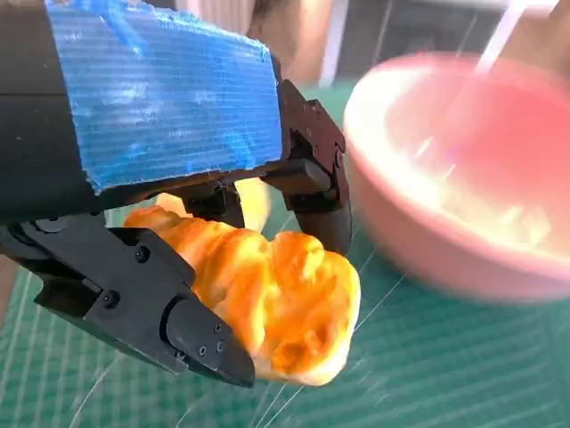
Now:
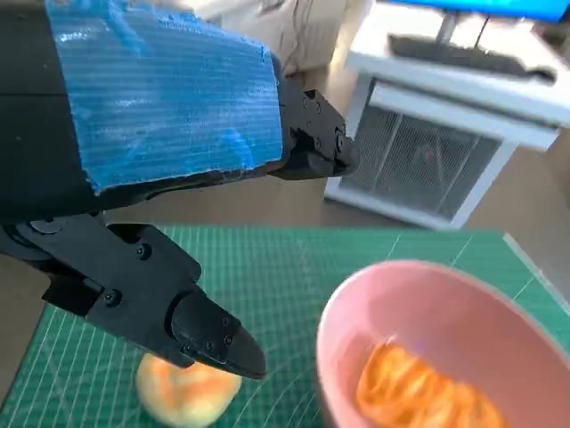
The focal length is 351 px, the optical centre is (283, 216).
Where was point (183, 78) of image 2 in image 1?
on the gripper
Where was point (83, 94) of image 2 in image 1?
on the gripper
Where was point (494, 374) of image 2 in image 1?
[535, 173]
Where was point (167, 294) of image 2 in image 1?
on the gripper
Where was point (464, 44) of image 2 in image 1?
out of view
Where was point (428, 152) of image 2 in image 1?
[422, 42]
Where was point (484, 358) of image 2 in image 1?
[522, 160]
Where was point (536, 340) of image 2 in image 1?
out of view
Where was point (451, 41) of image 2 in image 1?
out of view
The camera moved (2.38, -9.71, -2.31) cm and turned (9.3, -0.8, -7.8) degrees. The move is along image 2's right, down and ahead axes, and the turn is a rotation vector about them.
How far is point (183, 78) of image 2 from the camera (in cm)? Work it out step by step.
Match in image 1: it moves with the camera, so can't triangulate
Estimated depth ≈ 6.3 cm
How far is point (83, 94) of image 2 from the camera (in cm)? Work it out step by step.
Match in image 1: it moves with the camera, so can't triangulate
Estimated depth ≈ 5.2 cm
